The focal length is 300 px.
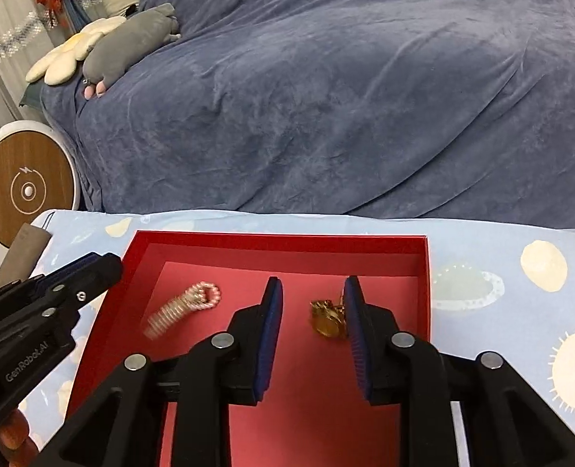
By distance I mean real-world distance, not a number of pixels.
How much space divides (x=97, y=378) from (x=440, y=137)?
661 mm

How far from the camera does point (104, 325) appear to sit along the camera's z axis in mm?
208

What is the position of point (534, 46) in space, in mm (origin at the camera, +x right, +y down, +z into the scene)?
(510, -381, 356)

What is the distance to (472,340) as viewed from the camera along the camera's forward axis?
0.526ft

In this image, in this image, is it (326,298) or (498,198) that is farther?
(498,198)

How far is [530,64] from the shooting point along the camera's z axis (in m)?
0.366

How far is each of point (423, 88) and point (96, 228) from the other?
0.611 metres

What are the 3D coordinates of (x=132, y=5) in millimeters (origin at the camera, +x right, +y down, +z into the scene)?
(-867, -1170, 1055)

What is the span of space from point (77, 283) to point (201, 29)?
108.3 centimetres

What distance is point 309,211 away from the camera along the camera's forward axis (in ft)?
2.463

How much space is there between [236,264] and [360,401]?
14.4 centimetres

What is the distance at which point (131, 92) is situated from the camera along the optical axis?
0.735 metres

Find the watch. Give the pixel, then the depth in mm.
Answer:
(329, 318), 189 mm

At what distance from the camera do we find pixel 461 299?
7.06 inches

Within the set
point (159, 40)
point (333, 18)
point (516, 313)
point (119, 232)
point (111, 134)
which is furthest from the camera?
point (159, 40)

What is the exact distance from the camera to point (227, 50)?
2.187 feet

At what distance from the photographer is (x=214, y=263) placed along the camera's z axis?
0.823ft

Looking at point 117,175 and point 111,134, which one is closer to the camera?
point 111,134
